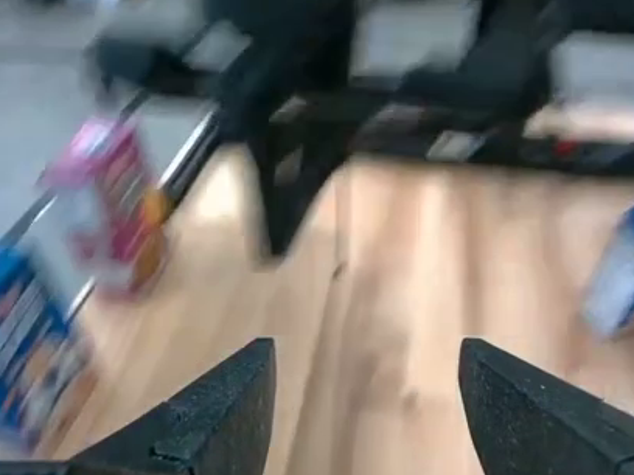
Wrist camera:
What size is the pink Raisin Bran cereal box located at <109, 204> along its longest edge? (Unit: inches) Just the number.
4.9
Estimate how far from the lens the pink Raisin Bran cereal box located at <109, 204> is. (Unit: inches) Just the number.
13.7
